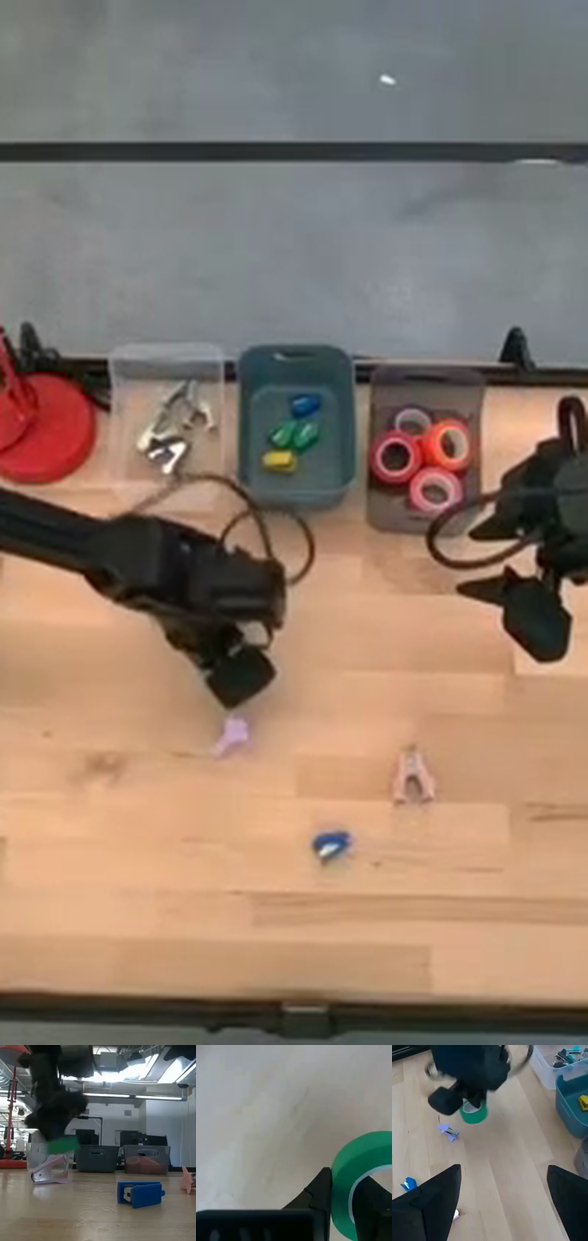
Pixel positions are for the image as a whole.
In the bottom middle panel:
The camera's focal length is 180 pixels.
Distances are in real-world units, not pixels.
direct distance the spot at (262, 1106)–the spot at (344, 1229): 9.5 centimeters
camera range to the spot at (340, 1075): 12.1 centimeters
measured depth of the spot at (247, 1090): 12.9 centimeters
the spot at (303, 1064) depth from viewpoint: 12.2 centimeters
